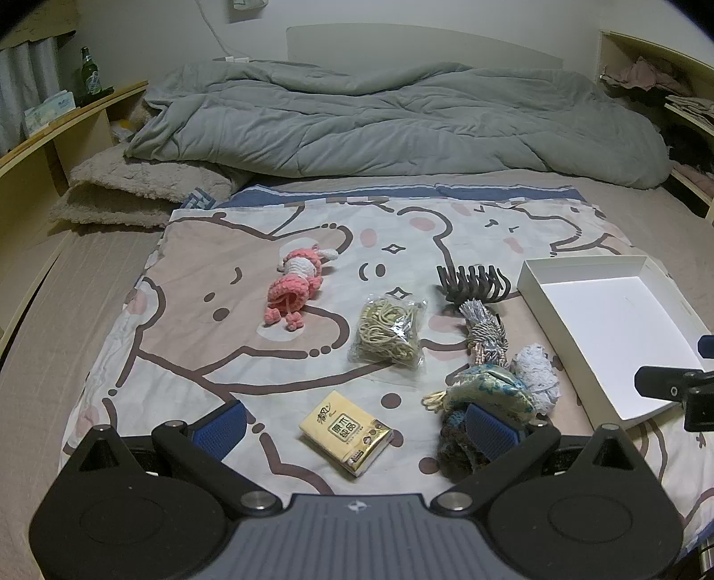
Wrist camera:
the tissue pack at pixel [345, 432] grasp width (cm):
5.5
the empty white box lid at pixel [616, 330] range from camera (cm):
38.9
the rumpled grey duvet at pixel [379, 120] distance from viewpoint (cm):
76.1
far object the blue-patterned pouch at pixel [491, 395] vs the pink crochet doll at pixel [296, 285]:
pink crochet doll
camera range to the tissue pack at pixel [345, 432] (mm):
296
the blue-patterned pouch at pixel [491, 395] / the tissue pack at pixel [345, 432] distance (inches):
5.3
